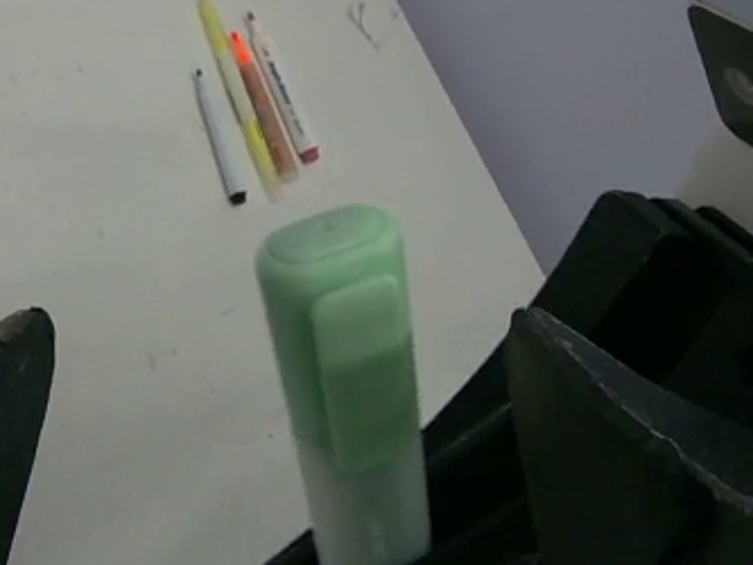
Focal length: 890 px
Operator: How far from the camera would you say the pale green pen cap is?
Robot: 13.0 cm.
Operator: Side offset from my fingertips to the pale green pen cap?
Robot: 0.7 cm to the right.
